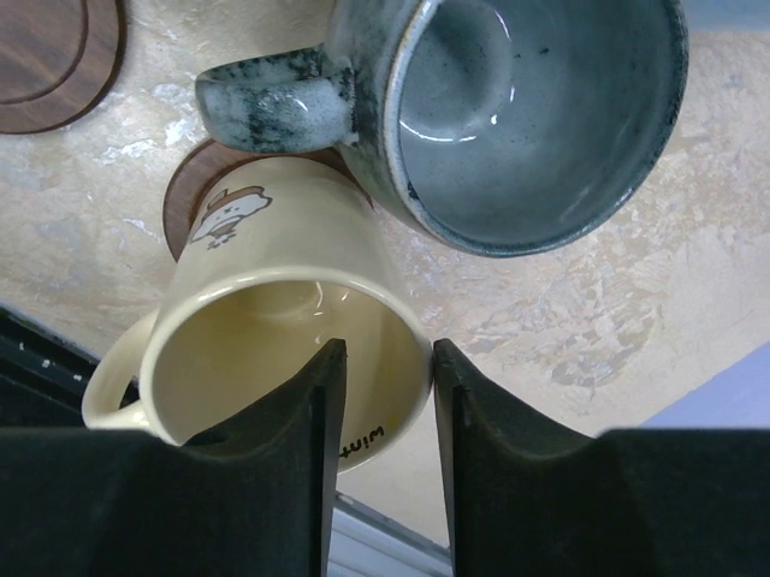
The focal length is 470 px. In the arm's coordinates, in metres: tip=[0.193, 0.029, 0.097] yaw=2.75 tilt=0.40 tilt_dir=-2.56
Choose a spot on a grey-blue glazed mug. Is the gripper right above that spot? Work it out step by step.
Grey-blue glazed mug: pixel (501, 123)
Going straight down, the gripper lands at: (389, 344)
Error right in the image: about 0.063 m
Error up in the image: about 0.050 m
Image right, in the arm's axes = (cos(yaw), sin(yaw)) = (cos(2.75), sin(2.75)) = (-0.924, 0.382)
Image up, in the arm's axes = (-sin(yaw), cos(yaw)) = (-0.382, -0.924)
Move = error right * image right + error up * image up = 0.063 * (-0.924, 0.382) + 0.050 * (-0.382, -0.924) = (-0.077, -0.022) m
New position = tip + move = (0.193, 0.029) + (-0.077, -0.022) = (0.116, 0.007) m
Length of the move = sqrt((-0.077)^2 + (-0.022)^2) = 0.080 m
Lined up (within 0.02 m)? 0.080 >= 0.02, so no
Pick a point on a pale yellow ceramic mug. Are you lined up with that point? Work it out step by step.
Pale yellow ceramic mug: pixel (284, 269)
Going straight down, the gripper lands at: (389, 344)
Error right in the image: about -0.028 m
Error up in the image: about 0.039 m
Image right, in the arm's axes = (cos(yaw), sin(yaw)) = (cos(2.75), sin(2.75)) = (-0.924, 0.382)
Image up, in the arm's axes = (-sin(yaw), cos(yaw)) = (-0.382, -0.924)
Move = error right * image right + error up * image up = -0.028 * (-0.924, 0.382) + 0.039 * (-0.382, -0.924) = (0.011, -0.047) m
New position = tip + move = (0.193, 0.029) + (0.011, -0.047) = (0.204, -0.018) m
Length of the move = sqrt(0.011^2 + (-0.047)^2) = 0.048 m
Lined up (within 0.02 m)? 0.048 >= 0.02, so no
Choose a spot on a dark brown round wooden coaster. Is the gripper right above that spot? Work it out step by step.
Dark brown round wooden coaster: pixel (63, 47)
Going straight down, the gripper lands at: (389, 344)
Error right in the image: about -0.092 m
Error up in the image: about 0.080 m
Image right, in the arm's axes = (cos(yaw), sin(yaw)) = (cos(2.75), sin(2.75)) = (-0.924, 0.382)
Image up, in the arm's axes = (-sin(yaw), cos(yaw)) = (-0.382, -0.924)
Move = error right * image right + error up * image up = -0.092 * (-0.924, 0.382) + 0.080 * (-0.382, -0.924) = (0.054, -0.109) m
New position = tip + move = (0.193, 0.029) + (0.054, -0.109) = (0.247, -0.080) m
Length of the move = sqrt(0.054^2 + (-0.109)^2) = 0.122 m
Lined up (within 0.02 m)? 0.122 >= 0.02, so no
